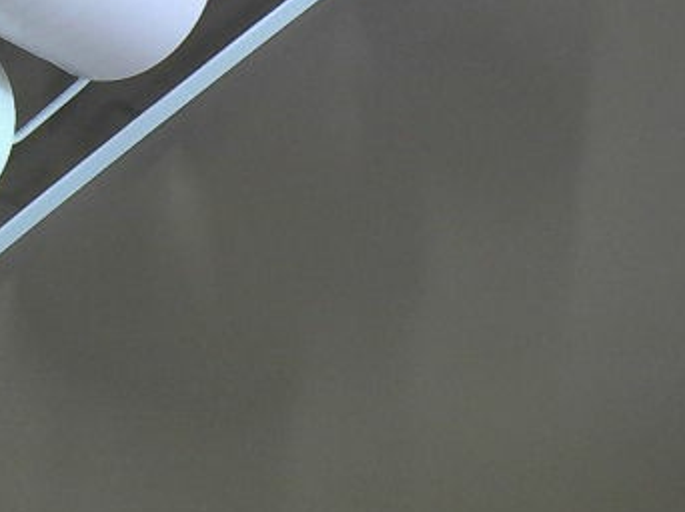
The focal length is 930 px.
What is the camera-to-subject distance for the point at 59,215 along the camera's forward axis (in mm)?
375

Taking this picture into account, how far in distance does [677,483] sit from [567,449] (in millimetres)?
42

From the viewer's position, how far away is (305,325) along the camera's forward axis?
0.36m

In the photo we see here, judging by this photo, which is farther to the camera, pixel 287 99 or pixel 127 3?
pixel 287 99

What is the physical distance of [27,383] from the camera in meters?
0.36

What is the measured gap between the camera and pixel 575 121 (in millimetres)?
360

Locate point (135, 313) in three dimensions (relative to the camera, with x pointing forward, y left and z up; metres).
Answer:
(0.364, 0.080, -0.022)

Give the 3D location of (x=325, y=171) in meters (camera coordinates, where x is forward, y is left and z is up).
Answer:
(0.367, 0.006, 0.033)

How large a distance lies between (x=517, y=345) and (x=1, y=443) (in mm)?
200

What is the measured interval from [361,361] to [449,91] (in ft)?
0.36

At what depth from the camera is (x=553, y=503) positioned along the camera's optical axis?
0.33 m

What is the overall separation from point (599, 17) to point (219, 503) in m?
0.24

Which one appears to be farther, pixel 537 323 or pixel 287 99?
pixel 287 99

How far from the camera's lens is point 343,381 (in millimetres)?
351

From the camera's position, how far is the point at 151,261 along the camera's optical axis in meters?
0.37

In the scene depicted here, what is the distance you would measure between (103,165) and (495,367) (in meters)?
0.17

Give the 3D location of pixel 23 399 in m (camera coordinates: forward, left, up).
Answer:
(0.362, 0.122, -0.055)

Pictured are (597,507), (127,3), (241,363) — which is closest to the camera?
(127,3)

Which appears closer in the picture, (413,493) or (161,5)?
(161,5)

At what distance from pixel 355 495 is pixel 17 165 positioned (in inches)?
7.25

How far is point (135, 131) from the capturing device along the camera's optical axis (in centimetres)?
37.2

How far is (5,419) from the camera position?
0.36 metres

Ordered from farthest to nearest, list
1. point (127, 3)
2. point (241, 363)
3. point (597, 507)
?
point (241, 363), point (597, 507), point (127, 3)
